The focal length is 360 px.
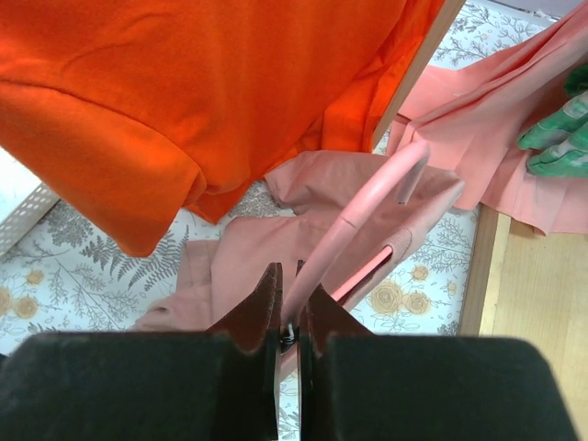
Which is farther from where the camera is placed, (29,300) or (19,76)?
(29,300)

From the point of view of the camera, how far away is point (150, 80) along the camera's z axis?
17.0 centimetres

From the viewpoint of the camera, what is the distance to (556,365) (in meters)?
0.452

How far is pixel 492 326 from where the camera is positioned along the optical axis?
16.38 inches

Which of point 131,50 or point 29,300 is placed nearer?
point 131,50

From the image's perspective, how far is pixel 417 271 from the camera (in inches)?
18.74

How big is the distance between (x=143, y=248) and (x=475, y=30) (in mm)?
563

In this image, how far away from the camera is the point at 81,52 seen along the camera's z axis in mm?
136

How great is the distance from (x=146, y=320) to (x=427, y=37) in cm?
37.3

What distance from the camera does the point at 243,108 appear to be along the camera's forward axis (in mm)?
269

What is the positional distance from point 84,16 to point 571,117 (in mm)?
404

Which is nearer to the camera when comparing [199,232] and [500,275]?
[500,275]

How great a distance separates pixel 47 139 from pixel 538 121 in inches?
17.01

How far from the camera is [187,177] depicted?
233 millimetres

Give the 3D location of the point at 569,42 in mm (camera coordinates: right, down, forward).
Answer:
(226, -150, 294)

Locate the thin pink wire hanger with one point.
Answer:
(354, 216)

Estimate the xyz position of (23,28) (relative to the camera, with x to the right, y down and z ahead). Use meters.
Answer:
(-0.087, -0.063, 0.114)

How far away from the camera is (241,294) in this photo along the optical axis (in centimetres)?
39.7
